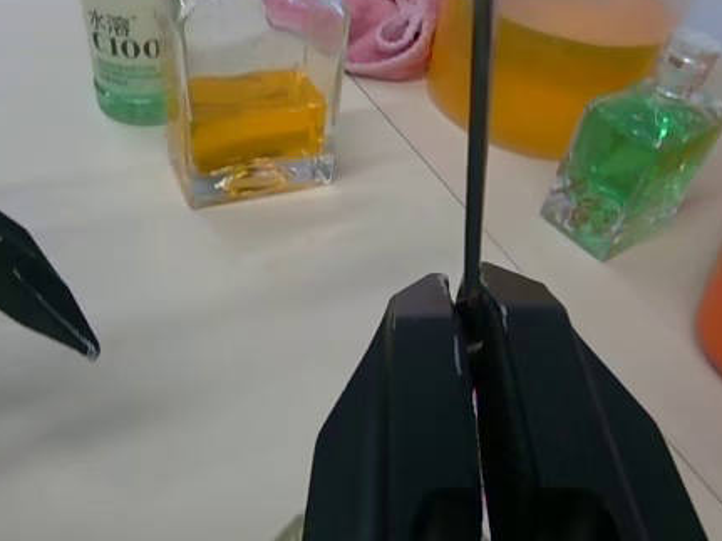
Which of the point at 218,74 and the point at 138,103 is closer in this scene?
the point at 218,74

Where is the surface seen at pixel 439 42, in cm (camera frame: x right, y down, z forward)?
(5.9, -17.1, 48.3)

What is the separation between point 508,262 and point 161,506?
0.749 ft

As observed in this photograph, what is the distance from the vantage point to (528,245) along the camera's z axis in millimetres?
400

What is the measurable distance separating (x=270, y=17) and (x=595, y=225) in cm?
22.3

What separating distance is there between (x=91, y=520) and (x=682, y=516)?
0.24 meters

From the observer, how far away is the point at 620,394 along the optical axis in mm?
69

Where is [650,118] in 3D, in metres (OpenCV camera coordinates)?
(0.163, -0.086, 0.357)

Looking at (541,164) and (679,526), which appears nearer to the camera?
(679,526)

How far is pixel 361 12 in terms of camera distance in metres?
0.54

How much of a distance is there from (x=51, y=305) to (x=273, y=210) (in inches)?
8.29

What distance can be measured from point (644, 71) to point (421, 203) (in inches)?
7.43

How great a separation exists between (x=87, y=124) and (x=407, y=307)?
398 millimetres

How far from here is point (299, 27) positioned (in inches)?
13.38

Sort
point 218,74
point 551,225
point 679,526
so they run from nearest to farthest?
point 679,526, point 218,74, point 551,225

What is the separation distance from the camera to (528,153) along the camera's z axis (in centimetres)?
46.6

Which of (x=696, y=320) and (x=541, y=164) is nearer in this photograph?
(x=696, y=320)

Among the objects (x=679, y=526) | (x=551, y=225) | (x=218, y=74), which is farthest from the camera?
(x=551, y=225)

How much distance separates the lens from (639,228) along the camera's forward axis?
404 millimetres

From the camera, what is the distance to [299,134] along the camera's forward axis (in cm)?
37.8

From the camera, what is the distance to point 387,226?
0.39 m

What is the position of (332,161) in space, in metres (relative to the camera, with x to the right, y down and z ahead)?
(-0.017, -0.068, 0.407)

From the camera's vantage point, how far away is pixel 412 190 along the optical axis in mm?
423
